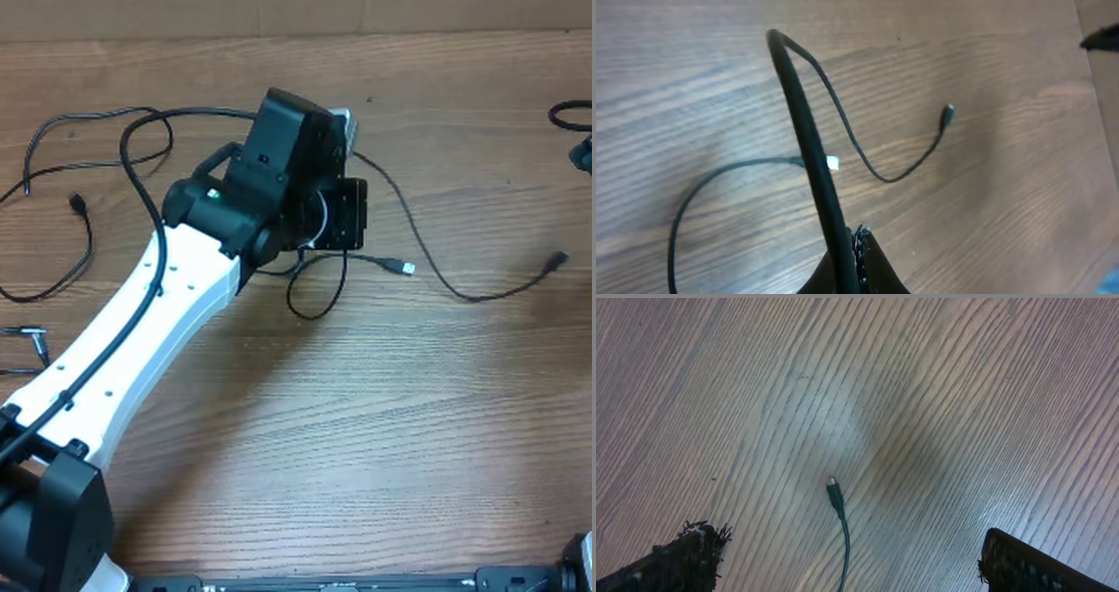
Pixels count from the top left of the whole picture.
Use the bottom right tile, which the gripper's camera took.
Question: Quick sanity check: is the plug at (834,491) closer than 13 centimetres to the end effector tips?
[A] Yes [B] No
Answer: [B]

